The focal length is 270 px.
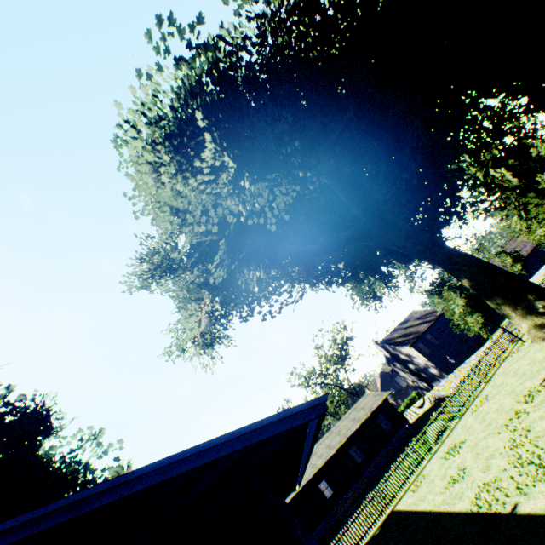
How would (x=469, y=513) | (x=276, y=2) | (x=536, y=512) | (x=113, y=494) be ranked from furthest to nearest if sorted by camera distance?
(x=276, y=2), (x=469, y=513), (x=536, y=512), (x=113, y=494)

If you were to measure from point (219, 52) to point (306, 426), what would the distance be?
17.7 m

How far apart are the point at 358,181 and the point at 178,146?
11704mm

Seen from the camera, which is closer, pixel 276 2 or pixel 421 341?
pixel 276 2

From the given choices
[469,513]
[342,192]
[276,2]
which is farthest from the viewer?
[342,192]

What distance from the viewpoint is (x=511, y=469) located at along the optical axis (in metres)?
9.23

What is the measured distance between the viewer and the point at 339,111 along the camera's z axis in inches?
758

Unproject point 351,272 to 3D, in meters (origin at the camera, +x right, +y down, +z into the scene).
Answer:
(7.66, 0.04, 26.52)

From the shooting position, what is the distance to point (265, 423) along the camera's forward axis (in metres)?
3.53

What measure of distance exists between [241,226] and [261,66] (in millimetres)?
9544

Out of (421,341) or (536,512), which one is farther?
(421,341)

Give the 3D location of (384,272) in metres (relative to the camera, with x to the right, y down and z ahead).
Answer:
(11.76, 0.04, 28.62)

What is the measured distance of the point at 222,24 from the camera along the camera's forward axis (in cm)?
1883

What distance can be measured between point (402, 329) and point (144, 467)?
177ft

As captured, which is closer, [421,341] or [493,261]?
[421,341]

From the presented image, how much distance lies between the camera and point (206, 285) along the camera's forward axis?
25.8 m

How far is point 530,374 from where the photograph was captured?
47.6 ft

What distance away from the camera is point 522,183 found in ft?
30.2

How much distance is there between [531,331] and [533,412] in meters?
8.57

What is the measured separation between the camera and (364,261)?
31422 millimetres

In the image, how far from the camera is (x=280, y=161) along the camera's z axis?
1466cm

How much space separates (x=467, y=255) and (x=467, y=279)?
5.87 feet

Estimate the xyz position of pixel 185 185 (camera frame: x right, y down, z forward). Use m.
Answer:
(-5.18, -5.18, 16.17)
